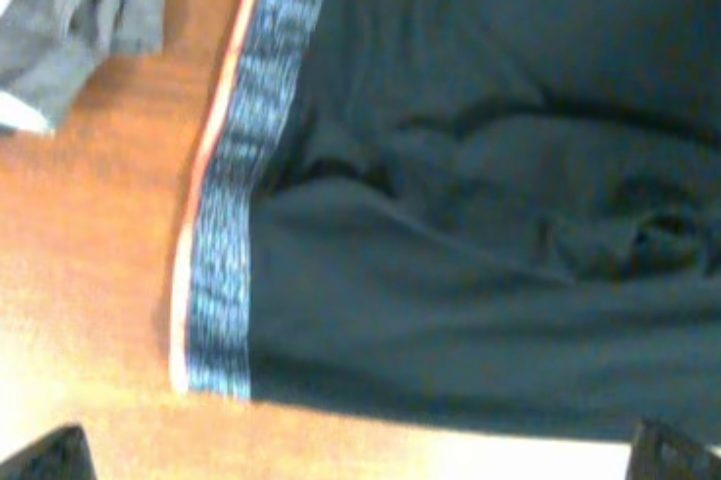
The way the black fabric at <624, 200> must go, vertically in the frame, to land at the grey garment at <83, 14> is up.
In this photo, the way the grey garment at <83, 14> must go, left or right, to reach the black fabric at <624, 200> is right.
